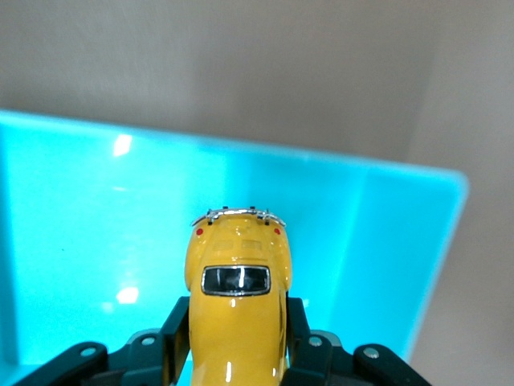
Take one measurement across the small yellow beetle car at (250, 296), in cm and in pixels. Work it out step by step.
Actual size ~ 4.0 cm
Endpoints: (190, 296), (285, 296)
Size in pixels = 285 - 190 = 95 px
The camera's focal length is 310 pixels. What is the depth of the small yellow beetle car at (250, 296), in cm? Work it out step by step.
Distance = focal length * actual size / size in pixels = 310 * 4.0 / 95 = 13.1 cm
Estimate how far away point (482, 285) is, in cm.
34.8
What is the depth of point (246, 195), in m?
0.26
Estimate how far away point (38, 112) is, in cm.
22.0
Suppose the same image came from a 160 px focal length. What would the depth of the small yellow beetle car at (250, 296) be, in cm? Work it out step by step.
Distance = focal length * actual size / size in pixels = 160 * 4.0 / 95 = 6.7 cm
